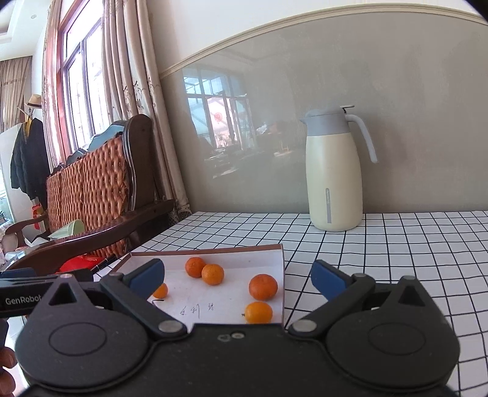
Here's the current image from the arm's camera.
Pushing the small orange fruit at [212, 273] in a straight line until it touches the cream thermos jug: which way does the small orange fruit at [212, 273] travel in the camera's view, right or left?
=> Right.
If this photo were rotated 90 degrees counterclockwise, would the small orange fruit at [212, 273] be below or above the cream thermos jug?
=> Below.
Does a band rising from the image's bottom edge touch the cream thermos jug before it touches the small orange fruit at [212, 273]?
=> No.
